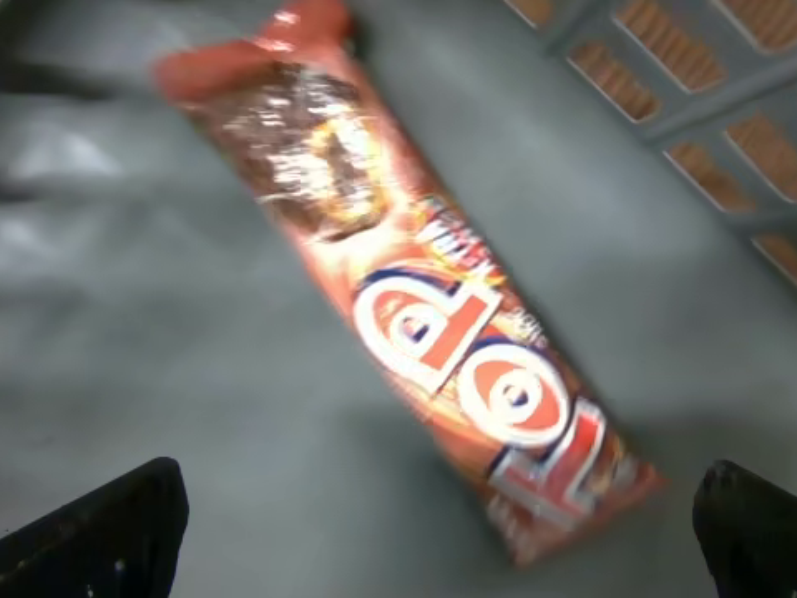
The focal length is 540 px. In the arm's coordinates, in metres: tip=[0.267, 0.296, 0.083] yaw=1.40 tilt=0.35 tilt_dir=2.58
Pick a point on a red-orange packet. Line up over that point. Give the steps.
Red-orange packet: pixel (276, 93)
Going straight down, the gripper lands at: (406, 397)
Gap right in the picture ≈ -0.033 m
Gap up in the picture ≈ 0.079 m
Picture right, in the arm's axes = (cos(yaw), sin(yaw)) = (cos(1.40), sin(1.40)) = (0.170, 0.985)
Picture up, in the arm's axes = (-sin(yaw), cos(yaw)) = (-0.985, 0.170)
Move = gap right * picture right + gap up * picture up = -0.033 * (0.170, 0.985) + 0.079 * (-0.985, 0.170) = (-0.083, -0.019) m
Target = tip + move = (0.267, 0.296) + (-0.083, -0.019) = (0.184, 0.277) m
Length of the move = sqrt((-0.083)^2 + (-0.019)^2) = 0.085 m
Lined up before moving (within 0.02 m)? 0.085 >= 0.02, so no
